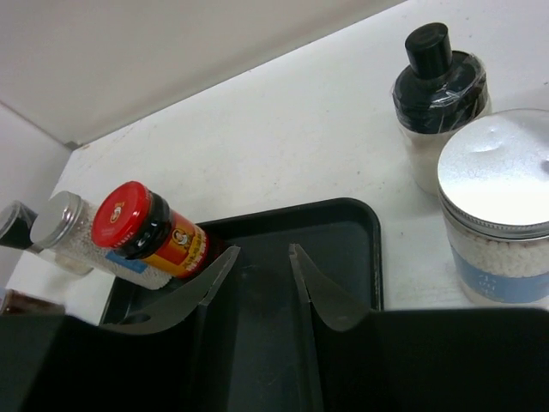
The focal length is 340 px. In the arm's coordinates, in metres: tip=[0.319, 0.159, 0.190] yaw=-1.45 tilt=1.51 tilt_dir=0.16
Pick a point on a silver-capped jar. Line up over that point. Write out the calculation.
Silver-capped jar: at (494, 162)
Going straight down, the gripper lands at: (378, 341)
Gap right in the image: about 0.099 m
Gap up in the image: about 0.025 m
Image right, in the arm's axes = (cos(yaw), sin(yaw)) = (cos(-1.45), sin(-1.45)) = (0.121, -0.993)
Image up, in the arm's axes = (-sin(yaw), cos(yaw)) = (0.993, 0.121)
Move = gap right * image right + gap up * image up = 0.099 * (0.121, -0.993) + 0.025 * (0.993, 0.121) = (0.037, -0.095) m
Target = tip + move = (0.319, 0.159) + (0.037, -0.095) = (0.356, 0.064) m
Length of the move = sqrt(0.037^2 + (-0.095)^2) = 0.102 m
Already lined up (within 0.02 m)? 0.102 >= 0.02, so no
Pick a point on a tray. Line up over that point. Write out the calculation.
Tray: at (273, 372)
Going straight down, the gripper lands at: (378, 341)
Gap right in the image: about -0.095 m
Gap up in the image: about -0.015 m
Image right, in the arm's axes = (cos(yaw), sin(yaw)) = (cos(-1.45), sin(-1.45)) = (0.121, -0.993)
Image up, in the arm's axes = (-sin(yaw), cos(yaw)) = (0.993, 0.121)
Move = gap right * image right + gap up * image up = -0.095 * (0.121, -0.993) + (-0.015) * (0.993, 0.121) = (-0.026, 0.093) m
Target = tip + move = (0.319, 0.159) + (-0.026, 0.093) = (0.293, 0.252) m
Length of the move = sqrt((-0.026)^2 + 0.093^2) = 0.097 m
Already lined up (within 0.02 m)? 0.097 >= 0.02, so no
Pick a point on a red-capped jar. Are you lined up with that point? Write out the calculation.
Red-capped jar: at (135, 223)
Going straight down, the gripper lands at: (378, 341)
Gap right in the image: about -0.148 m
Gap up in the image: about 0.084 m
Image right, in the arm's axes = (cos(yaw), sin(yaw)) = (cos(-1.45), sin(-1.45)) = (0.121, -0.993)
Image up, in the arm's axes = (-sin(yaw), cos(yaw)) = (0.993, 0.121)
Move = gap right * image right + gap up * image up = -0.148 * (0.121, -0.993) + 0.084 * (0.993, 0.121) = (0.066, 0.157) m
Target = tip + move = (0.319, 0.159) + (0.066, 0.157) = (0.385, 0.316) m
Length of the move = sqrt(0.066^2 + 0.157^2) = 0.170 m
Lined up (within 0.02 m)? 0.170 >= 0.02, so no
